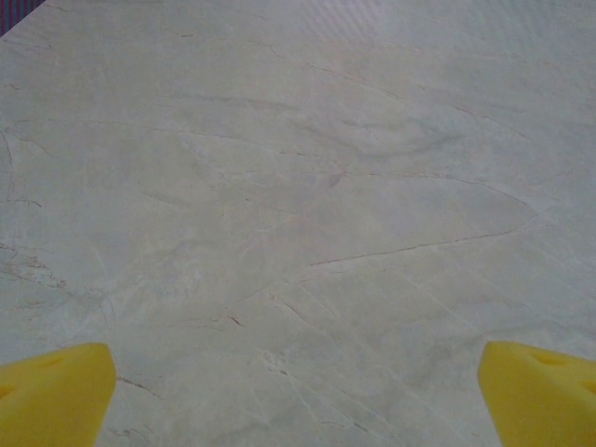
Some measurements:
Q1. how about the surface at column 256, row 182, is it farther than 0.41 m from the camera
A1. No

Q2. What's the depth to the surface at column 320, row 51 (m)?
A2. Roughly 0.26 m

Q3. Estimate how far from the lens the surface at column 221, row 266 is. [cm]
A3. Roughly 16 cm

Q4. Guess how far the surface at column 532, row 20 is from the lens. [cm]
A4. Roughly 30 cm

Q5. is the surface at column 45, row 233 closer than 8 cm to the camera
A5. No

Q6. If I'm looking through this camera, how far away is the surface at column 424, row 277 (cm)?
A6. Roughly 16 cm

